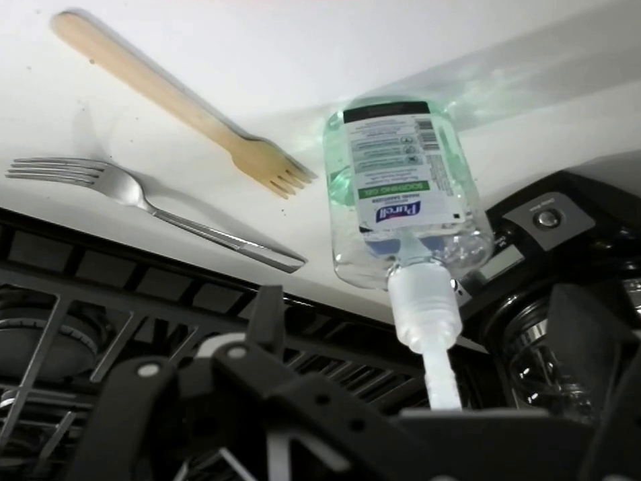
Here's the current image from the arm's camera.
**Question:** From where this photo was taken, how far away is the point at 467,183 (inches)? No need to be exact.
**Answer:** Close to 9 inches.

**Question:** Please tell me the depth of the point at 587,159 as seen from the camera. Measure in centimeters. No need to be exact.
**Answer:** It's roughly 32 centimeters from the lens.

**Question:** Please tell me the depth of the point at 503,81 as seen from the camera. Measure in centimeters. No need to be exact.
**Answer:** The depth is 27 centimeters.

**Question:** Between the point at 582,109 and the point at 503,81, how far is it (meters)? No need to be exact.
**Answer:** About 0.06 meters, straight-line.

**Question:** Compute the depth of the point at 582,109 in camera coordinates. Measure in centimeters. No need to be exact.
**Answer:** It's roughly 29 centimeters from the lens.

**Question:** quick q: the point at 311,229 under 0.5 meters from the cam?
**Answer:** Yes

